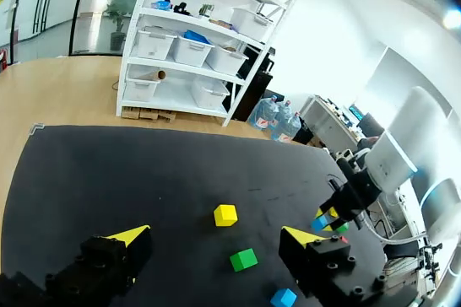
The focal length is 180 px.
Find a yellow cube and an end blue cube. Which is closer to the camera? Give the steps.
Yellow cube: pixel (225, 212), depth ≈ 30.0 cm
End blue cube: pixel (283, 299), depth ≈ 22.1 cm
Comparison: 22.1 < 30.0
Answer: end blue cube
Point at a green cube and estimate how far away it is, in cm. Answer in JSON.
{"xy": [245, 259], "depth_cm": 25.4}
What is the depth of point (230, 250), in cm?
28.7
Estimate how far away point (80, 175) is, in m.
0.26
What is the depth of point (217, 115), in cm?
179.1
